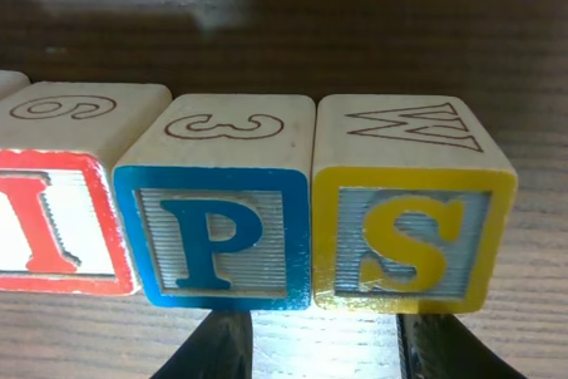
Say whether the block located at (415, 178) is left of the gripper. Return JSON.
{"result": false}
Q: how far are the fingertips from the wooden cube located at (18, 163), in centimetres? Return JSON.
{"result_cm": 6.6}
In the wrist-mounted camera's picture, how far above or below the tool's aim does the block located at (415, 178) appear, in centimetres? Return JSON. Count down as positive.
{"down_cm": -4.5}
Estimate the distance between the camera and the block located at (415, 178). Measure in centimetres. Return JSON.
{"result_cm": 5.9}
